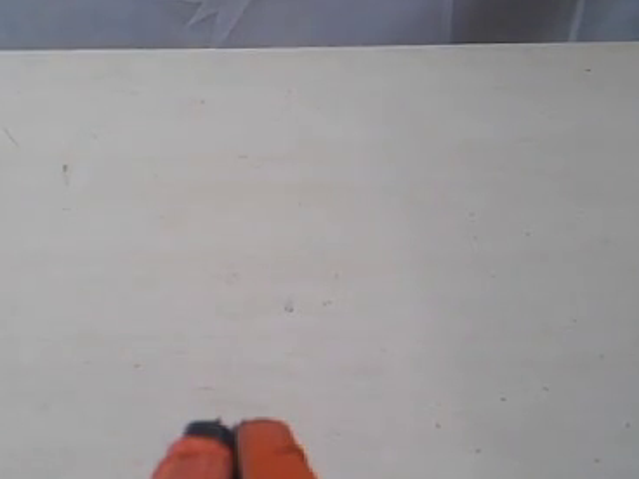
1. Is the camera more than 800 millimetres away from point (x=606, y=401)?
no
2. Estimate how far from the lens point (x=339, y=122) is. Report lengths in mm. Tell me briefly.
Looks like 578 millimetres.
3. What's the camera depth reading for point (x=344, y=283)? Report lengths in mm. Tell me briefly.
433 millimetres or so.
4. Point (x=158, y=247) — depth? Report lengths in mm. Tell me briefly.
450 millimetres or so.
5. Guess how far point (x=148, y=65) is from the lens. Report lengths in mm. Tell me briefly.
Depth: 643 millimetres.
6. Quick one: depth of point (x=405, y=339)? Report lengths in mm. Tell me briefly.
Around 401 millimetres.
